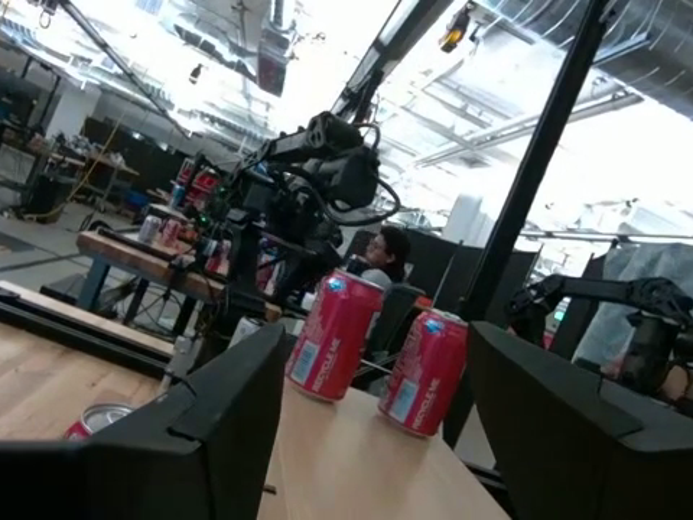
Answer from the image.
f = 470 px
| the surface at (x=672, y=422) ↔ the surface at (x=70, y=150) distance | 20.0 feet |
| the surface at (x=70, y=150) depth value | 16.8 feet |
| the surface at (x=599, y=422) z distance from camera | 0.2 feet |
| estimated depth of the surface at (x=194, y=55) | 17.4 feet |
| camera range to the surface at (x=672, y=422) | 0.2 feet |
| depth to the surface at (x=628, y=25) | 7.6 feet |
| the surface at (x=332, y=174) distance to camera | 2.0 feet |
